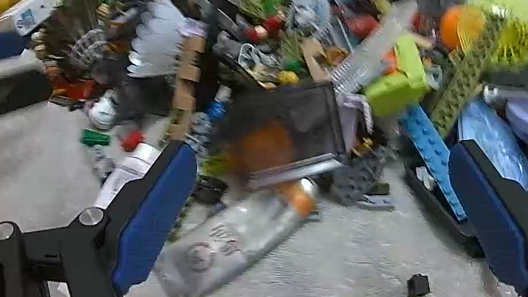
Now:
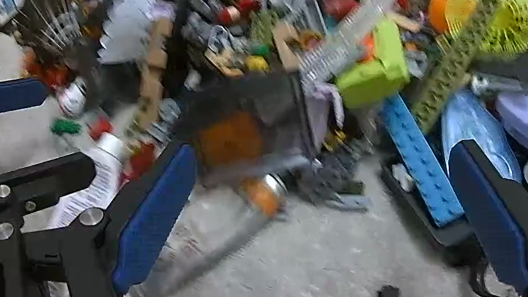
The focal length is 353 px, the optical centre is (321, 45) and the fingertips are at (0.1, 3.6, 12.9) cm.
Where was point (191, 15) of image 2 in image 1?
[221, 33]
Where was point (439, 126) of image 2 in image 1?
[456, 131]
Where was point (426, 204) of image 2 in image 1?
[448, 201]
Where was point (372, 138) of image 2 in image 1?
[395, 144]
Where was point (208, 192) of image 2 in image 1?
[247, 196]
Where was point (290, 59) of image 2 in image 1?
[319, 73]
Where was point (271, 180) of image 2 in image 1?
[306, 183]
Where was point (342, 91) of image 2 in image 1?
[370, 101]
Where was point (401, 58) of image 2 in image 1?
[422, 70]
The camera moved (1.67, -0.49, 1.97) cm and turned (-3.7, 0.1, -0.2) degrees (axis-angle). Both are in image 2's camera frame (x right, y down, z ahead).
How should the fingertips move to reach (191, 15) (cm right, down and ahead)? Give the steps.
Match in image 1: (221, 33)
Lens distortion: too large to triangulate
Estimated depth ≈ 24.3 cm
Right of the camera ≈ -9.4 cm
Down from the camera ≈ -2.2 cm
Offset = (right, down, depth) − fingertips = (-9.4, -2.2, 24.3) − (0.1, 3.6, 12.9) = (-9.5, -5.8, 11.4) cm
Would the fingertips close on that exact spot? no
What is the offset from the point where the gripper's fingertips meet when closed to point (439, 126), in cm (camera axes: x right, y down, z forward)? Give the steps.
Match in image 1: (456, 131)
Lens distortion: too large to triangulate
Estimated depth ≈ 19.5 cm
Right of the camera ≈ 6.9 cm
Down from the camera ≈ 4.7 cm
Offset = (right, down, depth) − fingertips = (6.9, 4.7, 19.5) − (0.1, 3.6, 12.9) = (6.8, 1.1, 6.6) cm
Would the fingertips close on that exact spot? no
